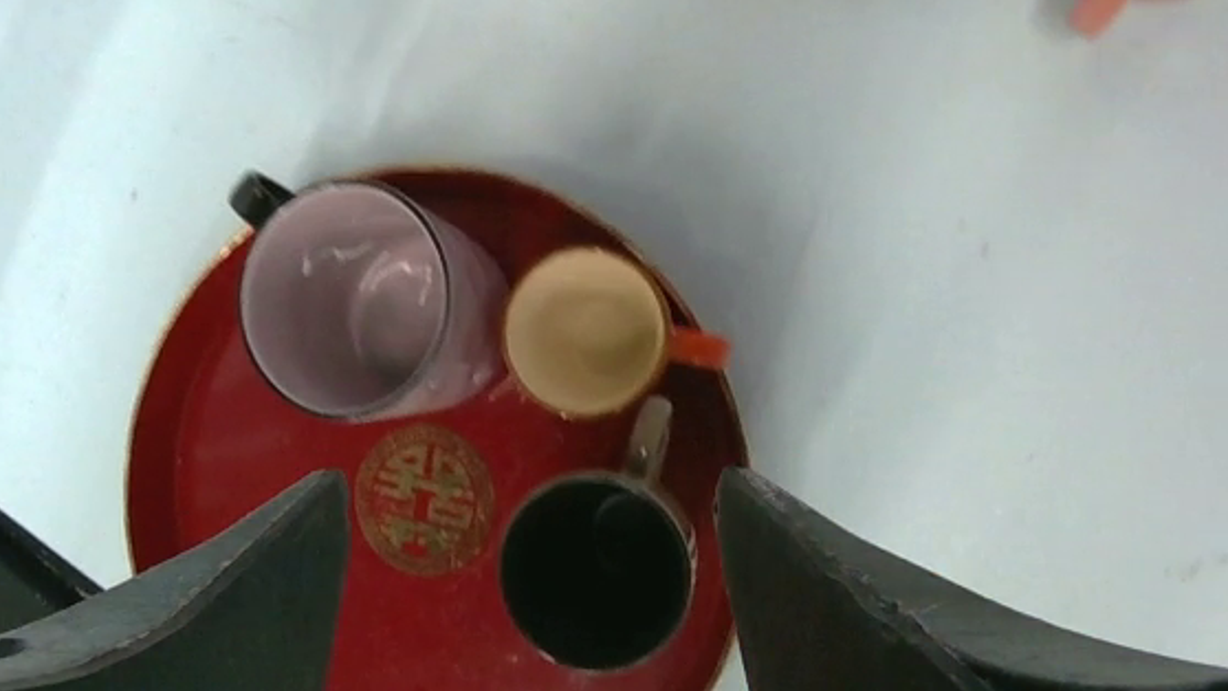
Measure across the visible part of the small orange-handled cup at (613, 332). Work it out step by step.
True span ≈ 6.1 cm
Endpoints: (546, 406), (657, 285)
Apparent span = √((657 - 546)² + (406 - 285)²) = 164 px
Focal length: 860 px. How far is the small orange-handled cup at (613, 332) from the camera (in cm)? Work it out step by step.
Distance = focal length · true span / apparent span = 860 · 6.1 / 164 = 32.0 cm
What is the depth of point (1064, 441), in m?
0.321
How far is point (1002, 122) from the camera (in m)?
0.331
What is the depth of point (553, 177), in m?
0.387
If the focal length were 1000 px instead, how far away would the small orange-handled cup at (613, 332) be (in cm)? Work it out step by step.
Distance = focal length · true span / apparent span = 1000 · 6.1 / 164 = 37.2 cm
